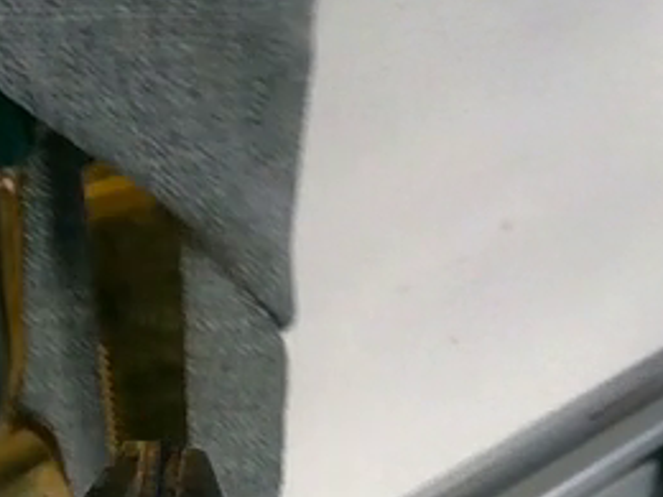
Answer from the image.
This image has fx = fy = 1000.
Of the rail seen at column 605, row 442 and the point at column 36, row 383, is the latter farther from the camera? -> No
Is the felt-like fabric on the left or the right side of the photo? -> left side
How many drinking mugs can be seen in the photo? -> There are no drinking mugs in view.
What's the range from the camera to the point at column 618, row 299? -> 29.2 cm
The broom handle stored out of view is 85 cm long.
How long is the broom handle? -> 85 cm
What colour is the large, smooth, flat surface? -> white
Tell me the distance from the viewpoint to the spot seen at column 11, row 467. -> 17.9 cm
